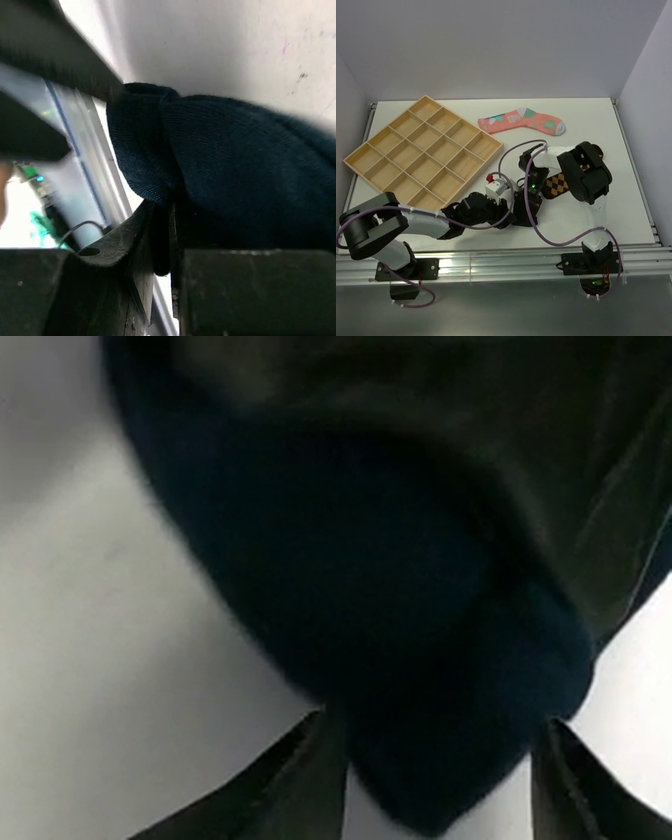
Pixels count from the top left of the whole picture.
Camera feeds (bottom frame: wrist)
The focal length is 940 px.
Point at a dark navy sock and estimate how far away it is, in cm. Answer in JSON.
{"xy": [404, 571], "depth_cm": 18.0}
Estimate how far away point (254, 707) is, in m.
0.18
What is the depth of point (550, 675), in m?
0.19
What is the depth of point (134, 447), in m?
0.17
